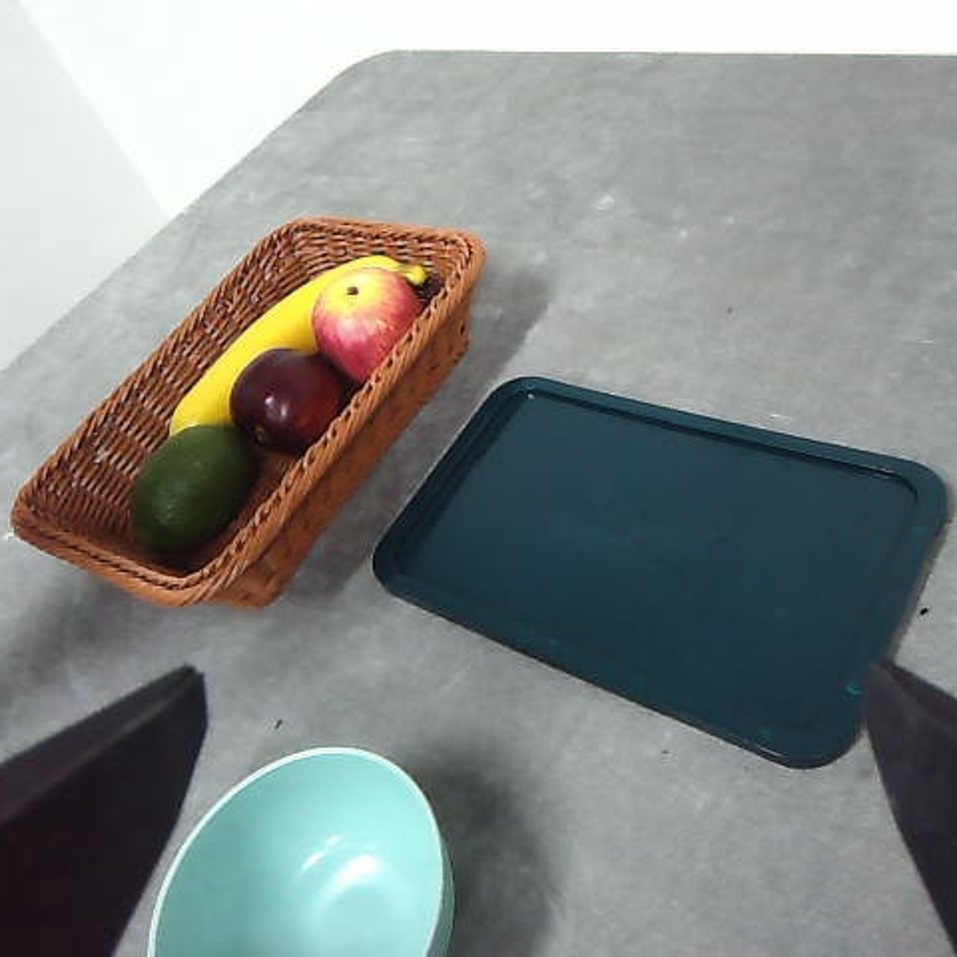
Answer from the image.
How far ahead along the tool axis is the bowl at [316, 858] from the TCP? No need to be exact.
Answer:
20 cm.
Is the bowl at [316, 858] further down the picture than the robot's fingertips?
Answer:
Yes.
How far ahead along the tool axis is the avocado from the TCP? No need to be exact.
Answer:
37 cm.
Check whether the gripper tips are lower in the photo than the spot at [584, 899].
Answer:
No.
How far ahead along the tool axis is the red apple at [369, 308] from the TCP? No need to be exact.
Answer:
43 cm.
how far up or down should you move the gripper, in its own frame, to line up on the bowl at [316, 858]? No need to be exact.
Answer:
Down by 22 cm.
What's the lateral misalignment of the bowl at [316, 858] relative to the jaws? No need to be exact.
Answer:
Left by 9 cm.
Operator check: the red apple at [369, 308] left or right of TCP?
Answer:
Left.
